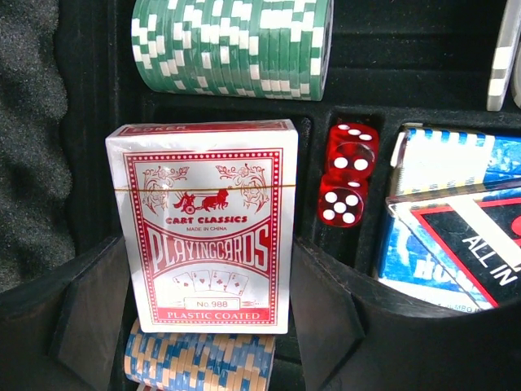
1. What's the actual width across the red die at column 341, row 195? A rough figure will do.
16 mm
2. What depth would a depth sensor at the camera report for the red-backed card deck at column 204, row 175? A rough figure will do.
116 mm
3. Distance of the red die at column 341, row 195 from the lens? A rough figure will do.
135 mm
